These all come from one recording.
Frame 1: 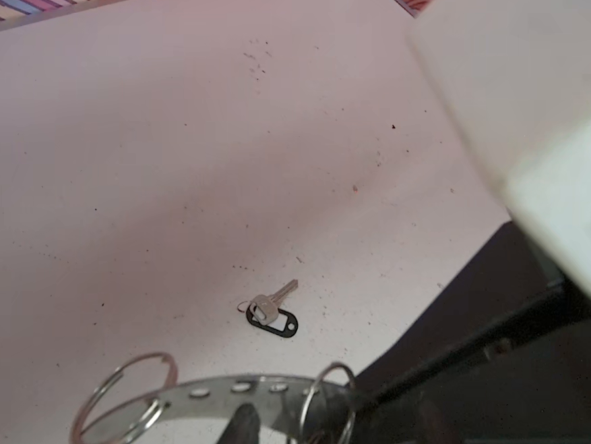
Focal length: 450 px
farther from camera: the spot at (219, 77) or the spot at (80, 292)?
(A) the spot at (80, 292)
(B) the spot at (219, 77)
B
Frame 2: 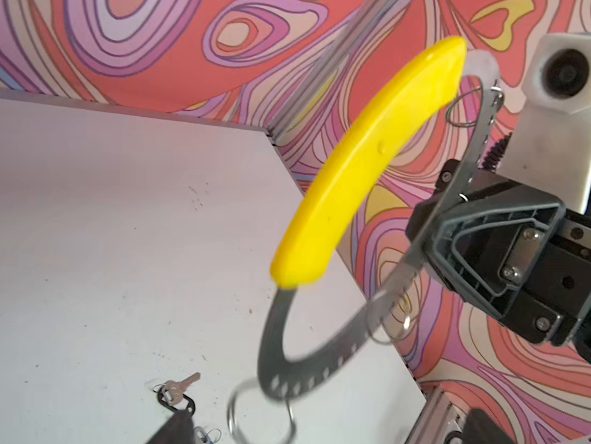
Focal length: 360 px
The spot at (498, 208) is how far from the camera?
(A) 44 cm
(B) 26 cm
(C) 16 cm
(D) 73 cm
C
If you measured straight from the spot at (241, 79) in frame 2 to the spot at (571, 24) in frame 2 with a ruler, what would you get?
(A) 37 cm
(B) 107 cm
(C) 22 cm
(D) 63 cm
D
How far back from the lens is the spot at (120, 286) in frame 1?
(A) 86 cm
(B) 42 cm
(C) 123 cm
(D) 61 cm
B
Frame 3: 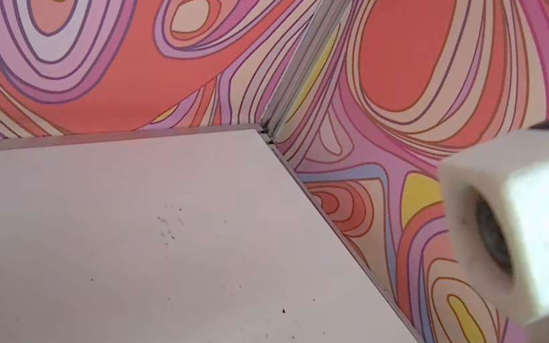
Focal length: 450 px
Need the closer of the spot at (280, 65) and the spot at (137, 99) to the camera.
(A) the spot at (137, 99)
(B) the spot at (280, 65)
A
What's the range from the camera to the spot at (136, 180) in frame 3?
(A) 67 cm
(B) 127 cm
A
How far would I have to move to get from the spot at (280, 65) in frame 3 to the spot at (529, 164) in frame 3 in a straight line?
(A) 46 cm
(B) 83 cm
B
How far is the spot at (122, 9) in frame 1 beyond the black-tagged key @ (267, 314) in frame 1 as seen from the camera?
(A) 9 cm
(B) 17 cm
B
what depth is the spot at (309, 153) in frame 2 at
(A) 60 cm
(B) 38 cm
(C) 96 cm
C
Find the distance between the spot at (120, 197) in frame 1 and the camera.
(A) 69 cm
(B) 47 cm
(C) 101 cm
B
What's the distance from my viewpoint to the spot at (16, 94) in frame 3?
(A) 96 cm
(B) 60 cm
B
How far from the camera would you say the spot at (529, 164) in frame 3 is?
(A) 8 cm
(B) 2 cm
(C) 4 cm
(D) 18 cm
A
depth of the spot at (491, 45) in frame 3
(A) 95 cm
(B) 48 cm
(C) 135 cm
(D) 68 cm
D
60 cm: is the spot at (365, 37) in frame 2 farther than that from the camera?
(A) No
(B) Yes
B
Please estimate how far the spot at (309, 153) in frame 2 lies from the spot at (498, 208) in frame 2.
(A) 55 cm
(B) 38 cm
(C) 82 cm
C
